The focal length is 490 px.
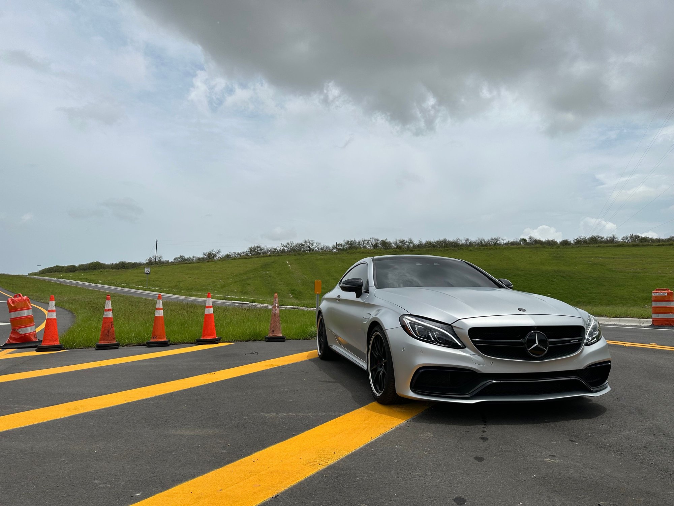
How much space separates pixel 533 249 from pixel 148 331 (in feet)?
208

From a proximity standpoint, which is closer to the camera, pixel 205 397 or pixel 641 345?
pixel 205 397

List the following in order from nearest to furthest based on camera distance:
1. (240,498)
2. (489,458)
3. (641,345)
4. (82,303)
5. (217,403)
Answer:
(240,498), (489,458), (217,403), (641,345), (82,303)

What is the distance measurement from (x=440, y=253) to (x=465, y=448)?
6253 cm

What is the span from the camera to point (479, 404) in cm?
462

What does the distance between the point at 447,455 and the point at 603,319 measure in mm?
13971

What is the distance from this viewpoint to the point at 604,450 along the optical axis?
3.29m

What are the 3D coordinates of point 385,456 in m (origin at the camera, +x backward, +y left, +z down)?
(-3.24, -0.32, 1.35)

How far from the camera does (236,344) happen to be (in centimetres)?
937

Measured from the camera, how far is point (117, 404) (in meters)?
4.74

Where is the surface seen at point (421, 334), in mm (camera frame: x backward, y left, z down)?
(-4062, -704, 673)

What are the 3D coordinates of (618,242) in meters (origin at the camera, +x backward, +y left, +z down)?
(-68.56, -39.46, -1.49)

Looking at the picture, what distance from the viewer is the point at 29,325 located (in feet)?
30.4

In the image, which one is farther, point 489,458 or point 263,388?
point 263,388

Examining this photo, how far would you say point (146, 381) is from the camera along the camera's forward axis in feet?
19.3

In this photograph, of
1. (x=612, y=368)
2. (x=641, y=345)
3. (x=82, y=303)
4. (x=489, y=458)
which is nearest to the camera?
(x=489, y=458)

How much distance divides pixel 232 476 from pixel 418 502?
1.13 meters

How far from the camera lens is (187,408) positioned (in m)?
4.55

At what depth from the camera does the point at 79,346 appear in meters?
9.16

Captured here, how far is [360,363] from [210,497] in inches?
111

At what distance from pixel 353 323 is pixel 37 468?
333 cm

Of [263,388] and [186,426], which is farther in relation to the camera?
[263,388]

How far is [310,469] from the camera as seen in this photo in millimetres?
3047
